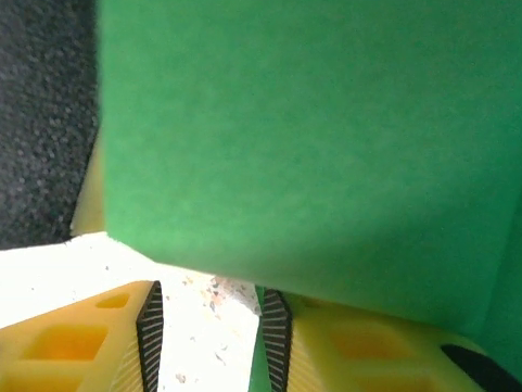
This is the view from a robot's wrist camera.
The planar move that aligns the end effector with the green paper seen at x=265, y=166 is 0.6 cm to the right and 4.5 cm up.
Judging by eye, the green paper seen at x=265, y=166 is 5.6 cm from the camera.
